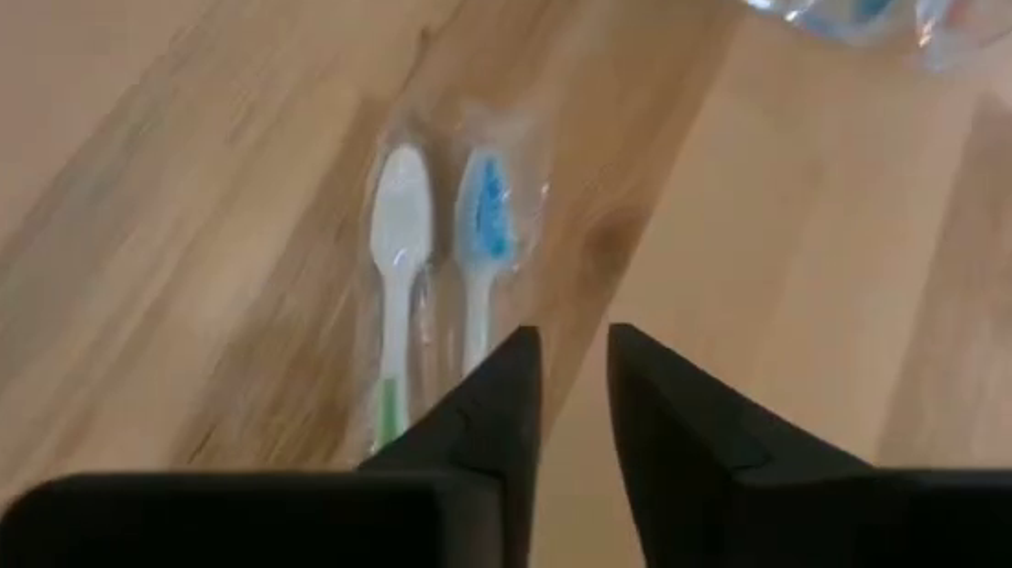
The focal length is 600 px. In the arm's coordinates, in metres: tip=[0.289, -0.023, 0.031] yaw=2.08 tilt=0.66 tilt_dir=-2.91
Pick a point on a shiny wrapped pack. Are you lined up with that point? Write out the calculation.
Shiny wrapped pack: pixel (439, 305)
Where the gripper would land if lowered vertically: (529, 366)
Offset right in the picture ≈ -0.023 m
Offset up in the picture ≈ 0.015 m
Picture right, in the arm's axes = (cos(yaw), sin(yaw)) = (cos(2.08), sin(2.08)) = (-0.487, 0.873)
Picture up, in the arm's axes = (-sin(yaw), cos(yaw)) = (-0.873, -0.487)
Move = offset right · picture right + offset up · picture up = -0.023 · (-0.487, 0.873) + 0.015 · (-0.873, -0.487) = (-0.002, -0.027) m
Goal = tip + move = (0.289, -0.023) + (-0.002, -0.027) = (0.287, -0.050) m
Length of the move = √((-0.002)² + (-0.027)²) = 0.027 m
Lined up (within 0.02 m)? 0.027 ≥ 0.02, so no
